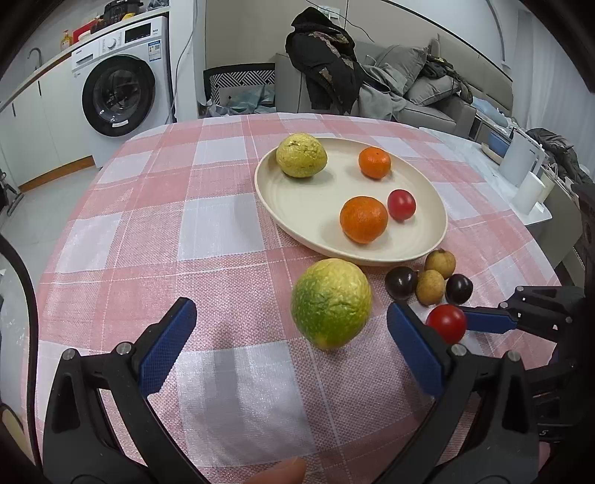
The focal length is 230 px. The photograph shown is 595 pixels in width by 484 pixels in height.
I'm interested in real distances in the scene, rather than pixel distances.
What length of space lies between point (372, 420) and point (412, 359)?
62 millimetres

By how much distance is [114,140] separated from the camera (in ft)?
3.098

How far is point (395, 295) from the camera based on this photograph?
14.7 centimetres

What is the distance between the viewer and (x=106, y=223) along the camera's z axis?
184 millimetres

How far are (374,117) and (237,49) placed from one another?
1.097 meters

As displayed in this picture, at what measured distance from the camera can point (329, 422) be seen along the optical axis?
3.78 inches

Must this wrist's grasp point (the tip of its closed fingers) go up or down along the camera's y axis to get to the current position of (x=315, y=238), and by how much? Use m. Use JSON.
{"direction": "up", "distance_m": 0.030}

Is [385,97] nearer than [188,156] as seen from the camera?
No

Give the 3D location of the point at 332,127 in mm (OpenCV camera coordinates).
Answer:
(75, -192, 380)

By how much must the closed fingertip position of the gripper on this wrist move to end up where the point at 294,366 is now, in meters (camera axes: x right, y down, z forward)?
(0.002, 0.045, -0.010)

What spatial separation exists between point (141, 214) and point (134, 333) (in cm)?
12.6

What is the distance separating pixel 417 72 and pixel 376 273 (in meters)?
1.604

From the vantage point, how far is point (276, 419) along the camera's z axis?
0.097 metres

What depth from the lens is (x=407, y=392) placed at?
0.106 m

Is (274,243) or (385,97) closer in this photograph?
(274,243)

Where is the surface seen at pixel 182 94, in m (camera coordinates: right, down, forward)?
(-0.580, -0.743, 0.960)

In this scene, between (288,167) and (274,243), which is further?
(288,167)

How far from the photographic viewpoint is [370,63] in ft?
4.311

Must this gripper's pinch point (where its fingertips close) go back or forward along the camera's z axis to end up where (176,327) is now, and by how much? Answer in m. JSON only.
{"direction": "back", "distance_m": 0.044}

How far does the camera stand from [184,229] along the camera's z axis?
0.189 m

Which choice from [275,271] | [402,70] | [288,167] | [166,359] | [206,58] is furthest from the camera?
[206,58]

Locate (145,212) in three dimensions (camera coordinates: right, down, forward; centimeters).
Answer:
(-14.8, -2.1, 20.0)

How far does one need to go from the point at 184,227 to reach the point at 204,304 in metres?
0.080

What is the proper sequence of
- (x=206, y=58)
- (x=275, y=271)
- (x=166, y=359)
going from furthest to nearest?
(x=206, y=58)
(x=275, y=271)
(x=166, y=359)

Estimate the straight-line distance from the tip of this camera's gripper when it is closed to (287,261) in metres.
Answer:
0.047

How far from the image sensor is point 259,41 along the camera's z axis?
3.950ft

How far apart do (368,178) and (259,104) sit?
1521mm
